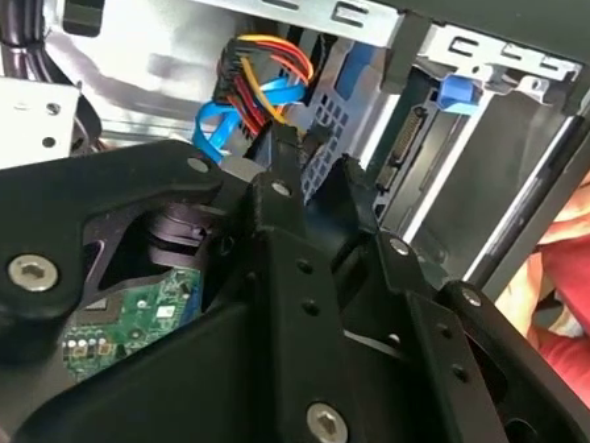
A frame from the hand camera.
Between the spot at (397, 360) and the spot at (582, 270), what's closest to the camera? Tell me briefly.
Closer: the spot at (397, 360)
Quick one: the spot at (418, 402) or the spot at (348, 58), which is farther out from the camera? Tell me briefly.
Farther: the spot at (348, 58)
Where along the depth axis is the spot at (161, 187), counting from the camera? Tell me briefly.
Approximately 99mm.
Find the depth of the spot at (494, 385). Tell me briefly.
That's 106mm.
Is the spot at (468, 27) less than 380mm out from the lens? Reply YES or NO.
YES
